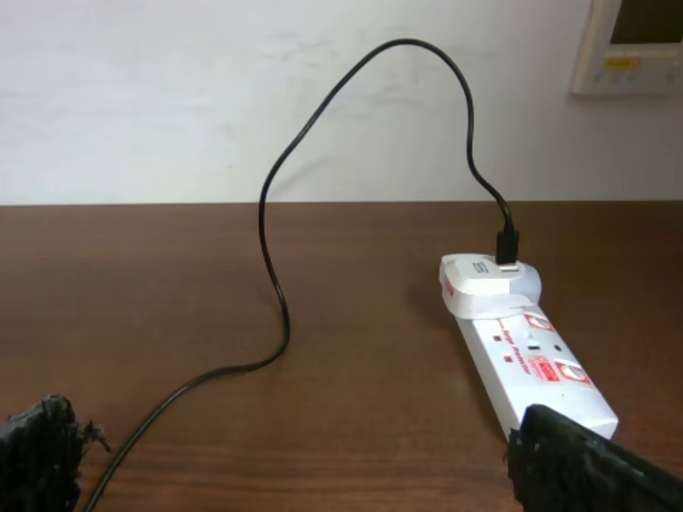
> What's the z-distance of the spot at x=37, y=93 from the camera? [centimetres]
Its depth is about 52.7 cm.
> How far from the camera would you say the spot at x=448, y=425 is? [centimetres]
The depth is 30.9 cm.
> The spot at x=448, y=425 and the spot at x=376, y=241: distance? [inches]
The distance is about 10.3 in.
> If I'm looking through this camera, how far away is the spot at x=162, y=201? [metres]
Approximately 0.609 m.
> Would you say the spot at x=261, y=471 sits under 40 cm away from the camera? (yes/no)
yes
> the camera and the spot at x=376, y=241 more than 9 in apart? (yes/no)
yes
